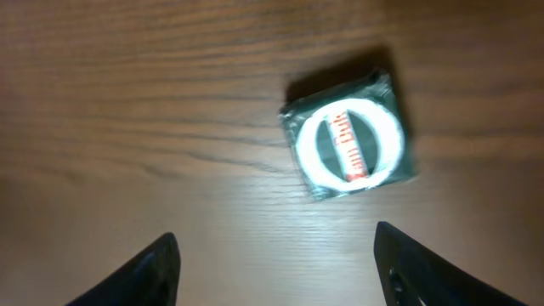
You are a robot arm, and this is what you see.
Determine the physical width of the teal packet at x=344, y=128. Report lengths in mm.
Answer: Approx. 63 millimetres
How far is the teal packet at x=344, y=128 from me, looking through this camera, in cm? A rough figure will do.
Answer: Approx. 16 centimetres
